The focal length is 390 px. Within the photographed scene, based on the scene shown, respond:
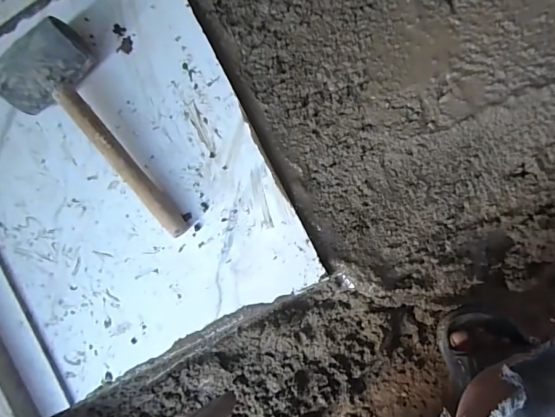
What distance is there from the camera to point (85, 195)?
56.5cm

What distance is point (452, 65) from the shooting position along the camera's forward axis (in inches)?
18.62

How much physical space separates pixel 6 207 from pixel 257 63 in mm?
412

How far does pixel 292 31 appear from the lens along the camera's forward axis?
1.700 feet

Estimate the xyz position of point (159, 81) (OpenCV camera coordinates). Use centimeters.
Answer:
(-15.0, -16.2, 54.0)

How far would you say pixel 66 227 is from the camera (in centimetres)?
57.1

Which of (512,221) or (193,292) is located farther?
(193,292)

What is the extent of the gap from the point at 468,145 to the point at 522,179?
75 millimetres

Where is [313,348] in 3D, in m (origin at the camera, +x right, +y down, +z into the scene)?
(0.051, 0.195, 0.528)

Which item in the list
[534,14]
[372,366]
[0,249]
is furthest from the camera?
[0,249]

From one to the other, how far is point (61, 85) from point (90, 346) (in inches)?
13.62

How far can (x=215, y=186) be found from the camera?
1.721ft

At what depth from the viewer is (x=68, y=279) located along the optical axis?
568 mm

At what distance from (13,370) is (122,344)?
0.176m

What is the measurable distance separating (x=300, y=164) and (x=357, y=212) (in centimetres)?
9.6

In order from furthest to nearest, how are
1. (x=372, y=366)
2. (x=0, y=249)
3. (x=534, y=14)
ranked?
(x=0, y=249), (x=372, y=366), (x=534, y=14)

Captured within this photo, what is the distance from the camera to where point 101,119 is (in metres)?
0.549

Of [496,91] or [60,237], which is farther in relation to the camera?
[60,237]

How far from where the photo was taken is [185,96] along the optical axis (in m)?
0.535

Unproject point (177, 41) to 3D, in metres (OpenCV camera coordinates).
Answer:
(-0.126, -0.210, 0.536)

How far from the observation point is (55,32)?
0.493 meters

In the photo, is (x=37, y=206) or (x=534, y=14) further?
(x=37, y=206)

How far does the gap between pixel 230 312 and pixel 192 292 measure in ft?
0.193
